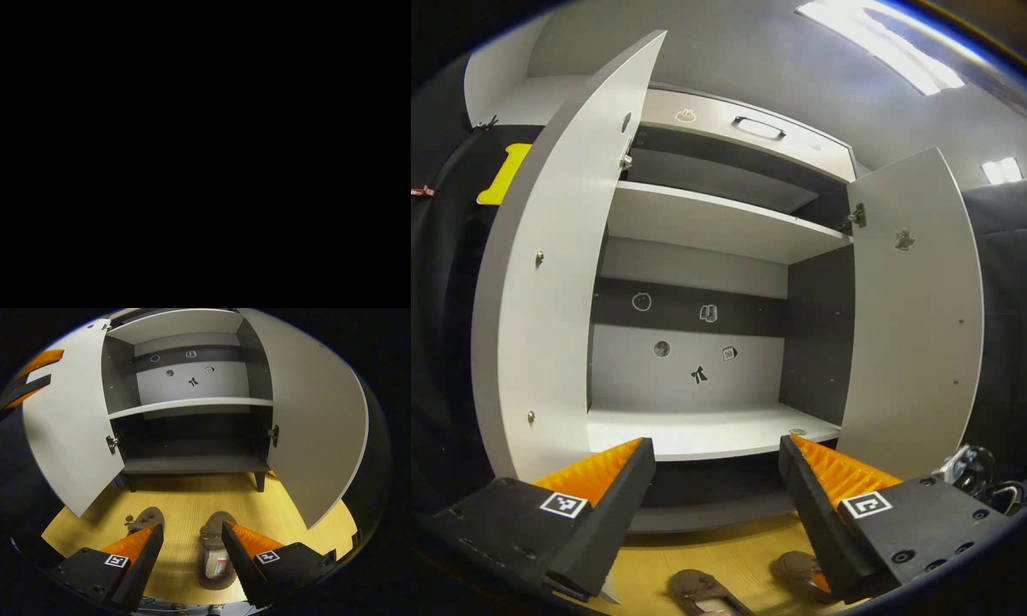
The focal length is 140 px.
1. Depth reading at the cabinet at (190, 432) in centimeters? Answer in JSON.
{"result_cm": 62.3}
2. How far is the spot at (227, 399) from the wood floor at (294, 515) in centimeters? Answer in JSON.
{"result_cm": 40.6}
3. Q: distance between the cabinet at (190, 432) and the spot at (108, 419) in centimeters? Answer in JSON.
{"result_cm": 37.9}
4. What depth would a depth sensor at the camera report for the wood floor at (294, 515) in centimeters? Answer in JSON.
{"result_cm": 31.6}
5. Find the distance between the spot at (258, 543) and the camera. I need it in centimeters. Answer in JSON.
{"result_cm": 9.0}
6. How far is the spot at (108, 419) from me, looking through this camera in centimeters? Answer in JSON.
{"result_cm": 31.5}
